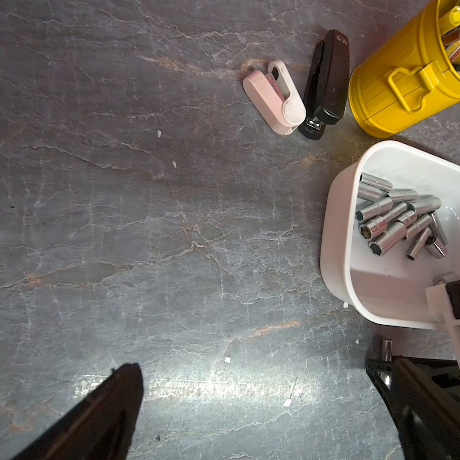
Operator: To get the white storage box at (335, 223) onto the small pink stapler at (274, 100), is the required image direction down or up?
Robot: up
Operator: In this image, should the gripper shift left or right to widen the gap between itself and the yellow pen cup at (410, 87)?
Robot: left
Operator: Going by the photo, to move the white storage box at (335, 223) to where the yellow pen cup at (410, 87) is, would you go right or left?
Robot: right
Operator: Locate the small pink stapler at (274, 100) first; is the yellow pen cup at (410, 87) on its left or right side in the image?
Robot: right
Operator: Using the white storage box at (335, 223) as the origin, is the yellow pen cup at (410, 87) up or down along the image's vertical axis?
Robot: up
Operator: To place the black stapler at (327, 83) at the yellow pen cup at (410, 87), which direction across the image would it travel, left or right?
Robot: right
